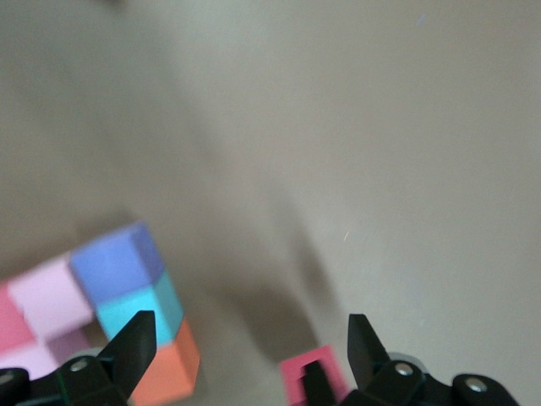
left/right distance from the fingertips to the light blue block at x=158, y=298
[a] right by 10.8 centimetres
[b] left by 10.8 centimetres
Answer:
b
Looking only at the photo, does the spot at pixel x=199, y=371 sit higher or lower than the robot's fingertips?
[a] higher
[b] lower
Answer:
b
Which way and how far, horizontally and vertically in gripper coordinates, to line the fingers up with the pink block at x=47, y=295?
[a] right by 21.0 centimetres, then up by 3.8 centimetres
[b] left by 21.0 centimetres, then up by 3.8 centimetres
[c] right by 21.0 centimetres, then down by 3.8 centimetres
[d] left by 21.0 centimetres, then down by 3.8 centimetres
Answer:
d
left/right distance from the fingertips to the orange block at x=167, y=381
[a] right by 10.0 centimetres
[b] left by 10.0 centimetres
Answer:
b
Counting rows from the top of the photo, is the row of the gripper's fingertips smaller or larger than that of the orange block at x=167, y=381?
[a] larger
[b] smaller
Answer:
b
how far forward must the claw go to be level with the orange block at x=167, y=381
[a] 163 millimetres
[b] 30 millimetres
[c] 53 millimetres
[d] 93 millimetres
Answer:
a
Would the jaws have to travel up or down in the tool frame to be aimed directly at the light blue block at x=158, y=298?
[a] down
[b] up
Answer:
a
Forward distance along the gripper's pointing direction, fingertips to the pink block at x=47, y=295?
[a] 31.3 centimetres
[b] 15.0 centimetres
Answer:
b
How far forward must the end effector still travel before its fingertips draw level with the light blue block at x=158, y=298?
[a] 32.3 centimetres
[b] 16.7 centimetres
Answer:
b
